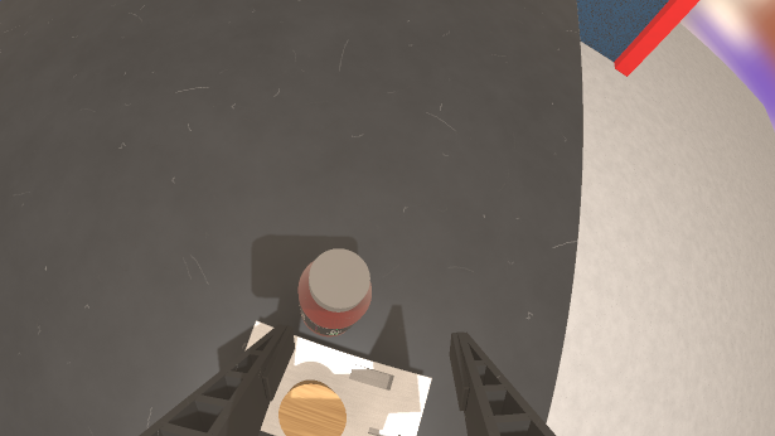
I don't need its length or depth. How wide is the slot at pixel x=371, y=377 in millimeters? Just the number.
11
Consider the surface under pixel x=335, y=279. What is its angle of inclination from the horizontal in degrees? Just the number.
0
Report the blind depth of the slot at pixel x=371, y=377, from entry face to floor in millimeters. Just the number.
13
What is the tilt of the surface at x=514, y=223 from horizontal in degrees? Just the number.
0
